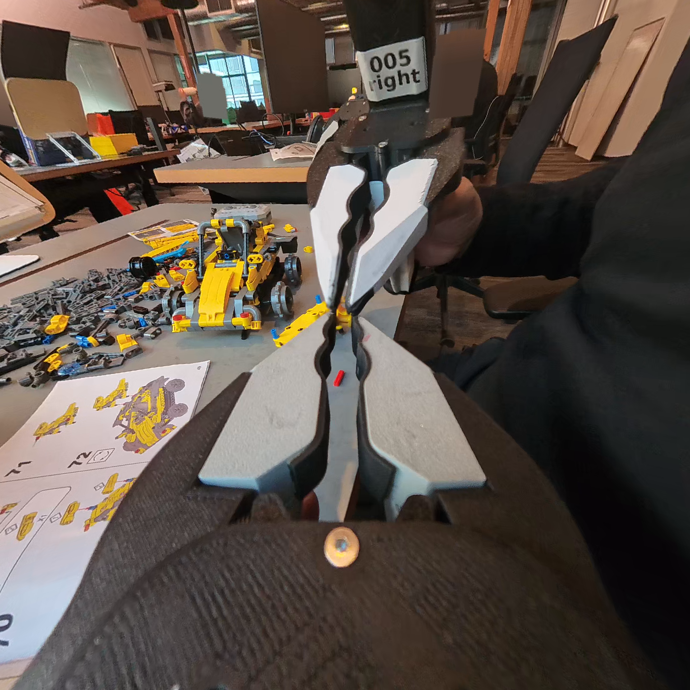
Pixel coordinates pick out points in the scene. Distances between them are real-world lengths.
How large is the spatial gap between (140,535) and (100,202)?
2.820 metres

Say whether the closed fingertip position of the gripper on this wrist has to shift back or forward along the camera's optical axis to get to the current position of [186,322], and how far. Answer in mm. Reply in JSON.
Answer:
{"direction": "forward", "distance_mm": 120}

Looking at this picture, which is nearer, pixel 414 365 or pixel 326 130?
pixel 414 365

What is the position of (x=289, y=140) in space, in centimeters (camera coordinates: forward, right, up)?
(104.6, -19.9, 73.8)

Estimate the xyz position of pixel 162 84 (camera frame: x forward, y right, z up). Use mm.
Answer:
(4648, -2922, 4174)

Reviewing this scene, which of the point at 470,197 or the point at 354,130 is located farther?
the point at 470,197

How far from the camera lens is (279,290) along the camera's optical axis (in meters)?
0.290

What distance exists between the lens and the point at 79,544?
140 millimetres

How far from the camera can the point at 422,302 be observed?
161.7cm

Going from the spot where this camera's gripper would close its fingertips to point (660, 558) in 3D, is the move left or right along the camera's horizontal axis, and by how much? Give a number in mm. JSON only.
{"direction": "right", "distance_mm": 117}

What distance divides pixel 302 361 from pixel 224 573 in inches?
2.43

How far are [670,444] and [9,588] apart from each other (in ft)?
0.934

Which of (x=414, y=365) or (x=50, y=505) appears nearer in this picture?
(x=414, y=365)

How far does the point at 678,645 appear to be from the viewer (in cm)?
9.9

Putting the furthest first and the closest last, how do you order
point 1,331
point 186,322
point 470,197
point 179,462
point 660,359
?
point 1,331
point 186,322
point 470,197
point 660,359
point 179,462

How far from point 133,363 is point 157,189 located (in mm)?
5233

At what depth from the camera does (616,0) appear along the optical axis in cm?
455.6

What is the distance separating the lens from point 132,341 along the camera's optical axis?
29.2 centimetres

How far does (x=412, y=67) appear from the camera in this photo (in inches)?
6.69

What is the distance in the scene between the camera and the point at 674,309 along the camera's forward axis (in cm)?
13.2

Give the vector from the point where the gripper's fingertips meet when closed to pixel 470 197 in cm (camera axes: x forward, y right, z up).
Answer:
(7.1, 9.8, 9.9)

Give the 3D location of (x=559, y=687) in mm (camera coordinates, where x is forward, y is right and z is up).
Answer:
(37, 27, -44)

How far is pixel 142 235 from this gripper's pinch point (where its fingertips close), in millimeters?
645

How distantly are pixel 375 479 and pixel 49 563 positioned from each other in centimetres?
17.1

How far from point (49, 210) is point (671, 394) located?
83.5cm

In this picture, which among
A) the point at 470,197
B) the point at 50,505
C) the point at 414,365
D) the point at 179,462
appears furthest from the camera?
the point at 470,197

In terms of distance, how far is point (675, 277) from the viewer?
0.138 metres
